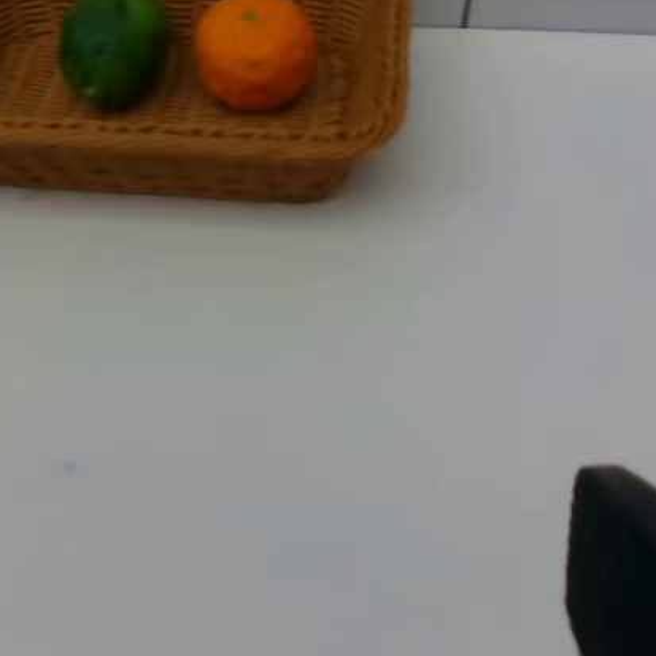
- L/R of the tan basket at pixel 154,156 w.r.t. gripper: left
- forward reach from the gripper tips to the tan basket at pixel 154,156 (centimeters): 40.8
